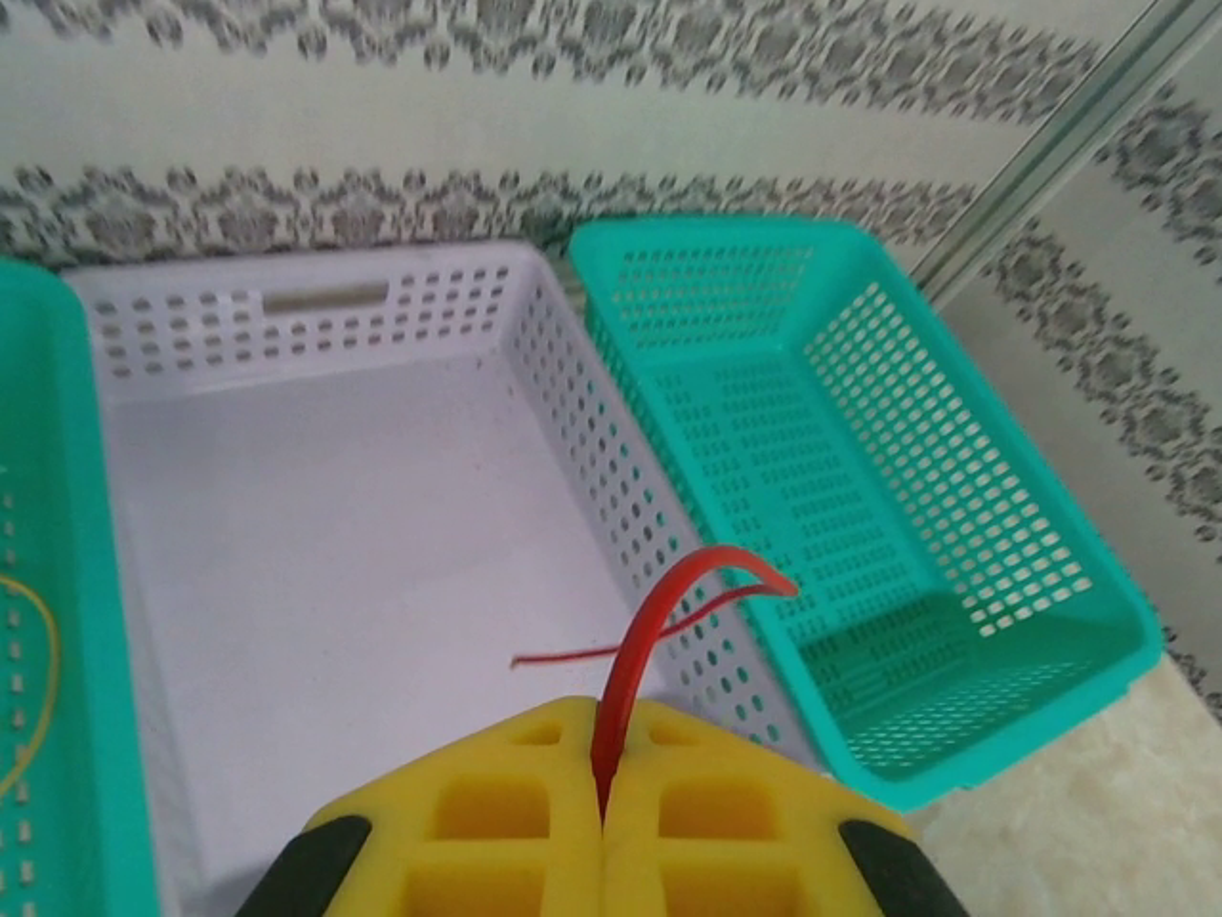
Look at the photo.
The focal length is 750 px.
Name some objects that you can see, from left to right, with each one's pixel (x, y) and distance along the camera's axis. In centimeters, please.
teal plastic basket: [75, 837]; 28.2 cm
white plastic basket: [346, 490]; 41.5 cm
teal plastic basket: [957, 612]; 51.1 cm

